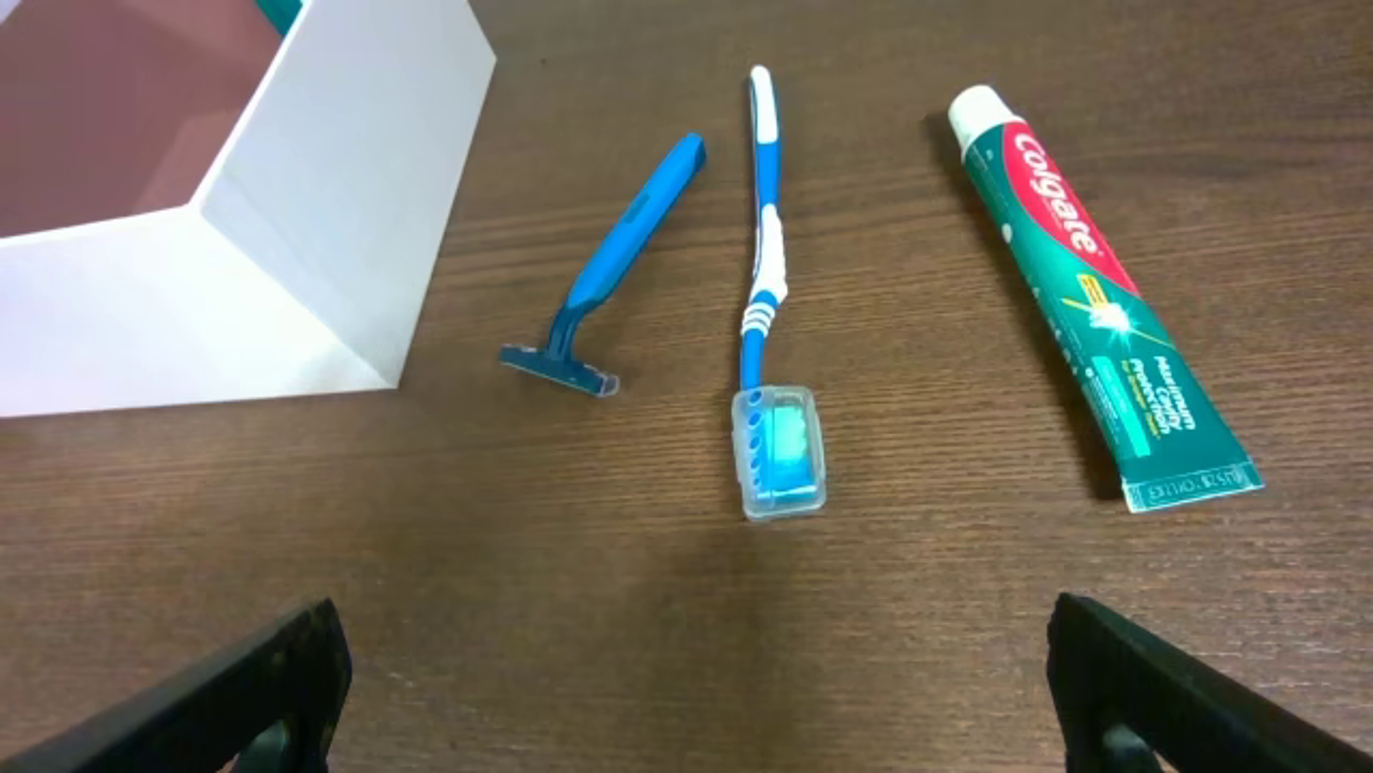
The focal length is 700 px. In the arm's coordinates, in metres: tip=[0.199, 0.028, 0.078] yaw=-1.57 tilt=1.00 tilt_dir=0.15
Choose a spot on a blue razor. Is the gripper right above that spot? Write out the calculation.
Blue razor: pixel (550, 363)
Where the gripper would land: (764, 714)
Gap right in the image ~ -0.064 m
Gap up in the image ~ 0.107 m
Image right, in the arm's axes = (cos(yaw), sin(yaw)) = (cos(-1.57), sin(-1.57)) = (0.001, -1.000)
Image up, in the arm's axes = (-sin(yaw), cos(yaw)) = (1.000, 0.001)
Move = gap right * image right + gap up * image up = -0.064 * (0.001, -1.000) + 0.107 * (1.000, 0.001) = (0.107, 0.064) m
Goal = tip + move = (0.199, 0.028) + (0.107, 0.064) = (0.306, 0.092) m
Distance to move = sqrt(0.107**2 + 0.064**2) = 0.125 m
Lined up (within 0.02 m)? 0.125 >= 0.02, so no
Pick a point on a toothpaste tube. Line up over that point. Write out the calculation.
Toothpaste tube: pixel (1185, 462)
Where the gripper would land: (764, 714)
Gap right in the image ~ 0.107 m
Gap up in the image ~ 0.052 m
Image right, in the arm's axes = (cos(yaw), sin(yaw)) = (cos(-1.57), sin(-1.57)) = (0.001, -1.000)
Image up, in the arm's axes = (-sin(yaw), cos(yaw)) = (1.000, 0.001)
Move = gap right * image right + gap up * image up = 0.107 * (0.001, -1.000) + 0.052 * (1.000, 0.001) = (0.052, -0.107) m
Goal = tip + move = (0.199, 0.028) + (0.052, -0.107) = (0.251, -0.079) m
Distance to move = sqrt(0.052**2 + (-0.107)**2) = 0.119 m
Lined up before the move (within 0.02 m)? 0.119 >= 0.02, so no
